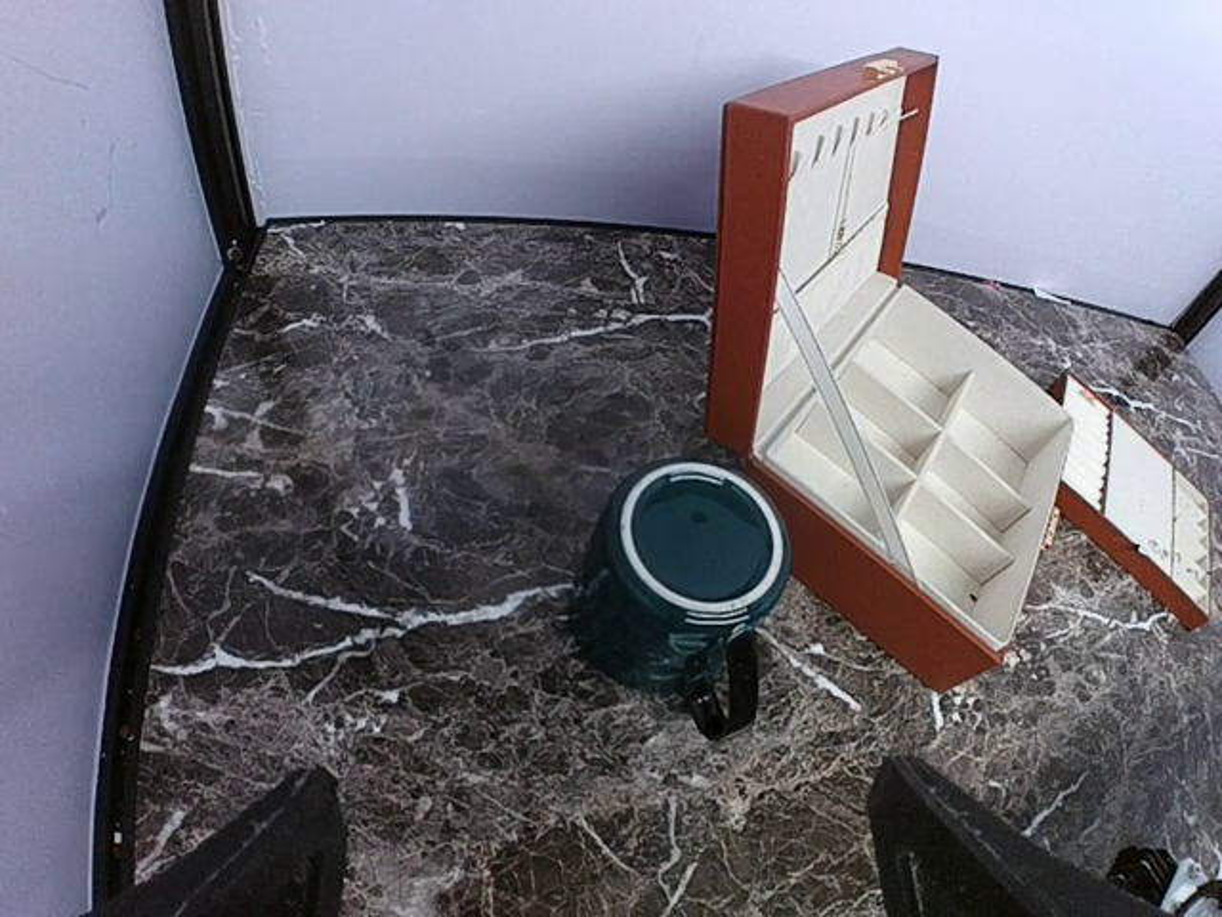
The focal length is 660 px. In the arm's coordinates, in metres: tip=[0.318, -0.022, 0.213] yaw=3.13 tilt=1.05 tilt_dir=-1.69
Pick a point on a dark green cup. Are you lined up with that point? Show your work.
Dark green cup: at (684, 572)
Going straight down, the gripper lands at: (523, 847)
Offset right in the image ≈ 0.054 m
Offset up in the image ≈ 0.103 m
Image right, in the arm's axes = (cos(yaw), sin(yaw)) = (cos(3.13), sin(3.13)) = (-1.000, 0.012)
Image up, in the arm's axes = (-sin(yaw), cos(yaw)) = (-0.012, -1.000)
Move = offset right × image right + offset up × image up = 0.054 × (-1.000, 0.012) + 0.103 × (-0.012, -1.000) = (-0.055, -0.102) m
Target = tip + move = (0.318, -0.022) + (-0.055, -0.102) = (0.263, -0.124) m
Distance to move = √((-0.055)² + (-0.102)²) = 0.116 m
Lined up (within 0.02 m)? 0.116 ≥ 0.02, so no
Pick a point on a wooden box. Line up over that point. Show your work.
Wooden box: at (948, 459)
Going straight down, the gripper lands at: (523, 847)
Offset right in the image ≈ 0.267 m
Offset up in the image ≈ 0.220 m
Image right, in the arm's axes = (cos(yaw), sin(yaw)) = (cos(3.13), sin(3.13)) = (-1.000, 0.012)
Image up, in the arm's axes = (-sin(yaw), cos(yaw)) = (-0.012, -1.000)
Move = offset right × image right + offset up × image up = 0.267 × (-1.000, 0.012) + 0.220 × (-0.012, -1.000) = (-0.270, -0.217) m
Target = tip + move = (0.318, -0.022) + (-0.270, -0.217) = (0.048, -0.239) m
Distance to move = √((-0.270)² + (-0.217)²) = 0.346 m
Lined up before the move (within 0.02 m)? 0.346 ≥ 0.02, so no
